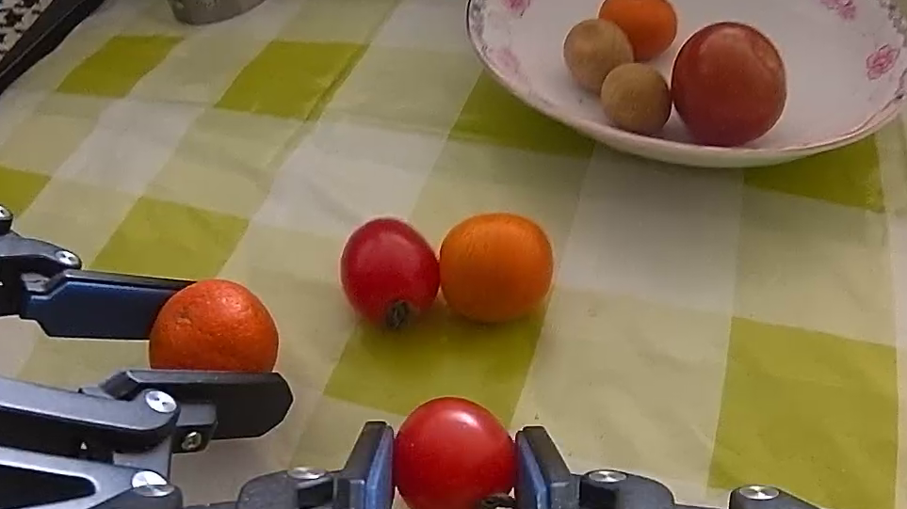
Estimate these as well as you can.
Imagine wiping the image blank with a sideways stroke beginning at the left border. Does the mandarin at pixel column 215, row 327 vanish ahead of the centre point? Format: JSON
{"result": "yes"}
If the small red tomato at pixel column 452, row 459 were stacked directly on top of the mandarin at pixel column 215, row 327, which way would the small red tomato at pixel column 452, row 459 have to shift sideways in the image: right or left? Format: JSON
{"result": "left"}
